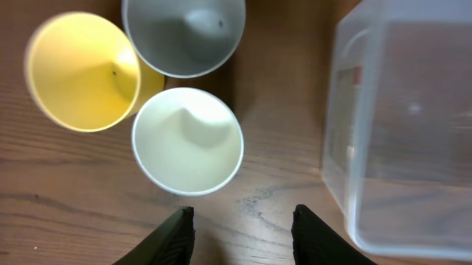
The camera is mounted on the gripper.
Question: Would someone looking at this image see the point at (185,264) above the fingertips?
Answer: No

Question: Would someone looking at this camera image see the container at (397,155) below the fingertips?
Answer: No

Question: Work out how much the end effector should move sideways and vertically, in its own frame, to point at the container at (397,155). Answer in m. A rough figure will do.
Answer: Right: 0.17 meters, down: 0.06 meters

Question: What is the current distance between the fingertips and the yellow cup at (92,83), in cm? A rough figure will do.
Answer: About 19 centimeters

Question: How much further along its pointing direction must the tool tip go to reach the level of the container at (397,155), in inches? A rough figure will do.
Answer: About 6 inches

